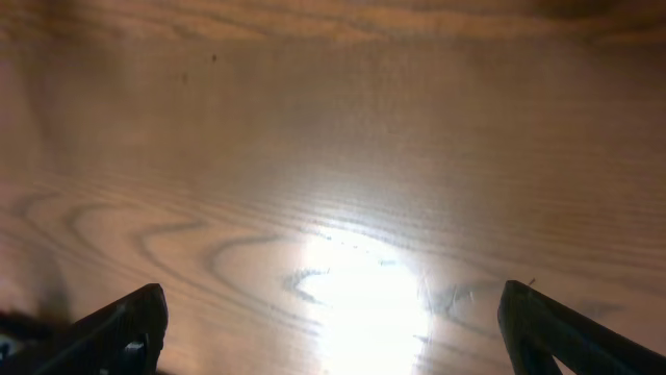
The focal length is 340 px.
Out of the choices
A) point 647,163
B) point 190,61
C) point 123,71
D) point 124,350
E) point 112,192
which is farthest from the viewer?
point 112,192

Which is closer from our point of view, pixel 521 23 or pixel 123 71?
pixel 521 23

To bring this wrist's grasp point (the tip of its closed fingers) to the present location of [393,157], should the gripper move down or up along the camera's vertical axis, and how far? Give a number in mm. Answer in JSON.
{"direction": "up", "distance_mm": 58}

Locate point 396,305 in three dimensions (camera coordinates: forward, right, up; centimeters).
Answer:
(29.5, 5.9, -10.5)

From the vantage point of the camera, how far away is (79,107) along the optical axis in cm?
37.8

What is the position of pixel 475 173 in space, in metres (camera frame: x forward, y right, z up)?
(0.258, 0.111, 0.010)

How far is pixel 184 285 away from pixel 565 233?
0.363m

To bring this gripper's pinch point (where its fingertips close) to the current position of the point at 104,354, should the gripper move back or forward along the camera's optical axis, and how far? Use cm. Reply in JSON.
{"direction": "back", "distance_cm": 2.3}

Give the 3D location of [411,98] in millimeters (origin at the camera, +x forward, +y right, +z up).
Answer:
(265, 64, 69)

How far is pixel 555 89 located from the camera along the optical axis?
0.233 meters

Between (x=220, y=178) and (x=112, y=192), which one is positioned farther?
(x=112, y=192)

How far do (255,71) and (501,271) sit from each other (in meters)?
0.266

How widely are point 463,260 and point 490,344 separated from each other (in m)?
0.074

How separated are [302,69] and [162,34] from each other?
15.3 centimetres

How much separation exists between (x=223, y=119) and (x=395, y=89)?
0.537 ft

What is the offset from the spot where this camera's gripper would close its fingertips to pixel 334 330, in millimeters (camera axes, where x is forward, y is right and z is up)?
(225, 5, -102)

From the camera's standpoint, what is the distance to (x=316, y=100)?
0.289 m

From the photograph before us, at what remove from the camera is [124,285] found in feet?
1.318

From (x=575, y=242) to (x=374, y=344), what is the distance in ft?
0.607

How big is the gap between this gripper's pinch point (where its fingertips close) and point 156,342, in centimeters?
4.8

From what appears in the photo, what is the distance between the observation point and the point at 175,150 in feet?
1.132

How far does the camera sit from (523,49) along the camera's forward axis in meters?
0.235

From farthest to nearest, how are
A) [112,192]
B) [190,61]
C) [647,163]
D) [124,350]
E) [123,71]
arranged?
1. [112,192]
2. [123,71]
3. [190,61]
4. [647,163]
5. [124,350]

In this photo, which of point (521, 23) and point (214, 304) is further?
point (214, 304)

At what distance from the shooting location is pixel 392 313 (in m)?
0.298

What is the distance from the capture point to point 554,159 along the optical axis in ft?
0.787

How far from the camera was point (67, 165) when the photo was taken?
1.311 feet
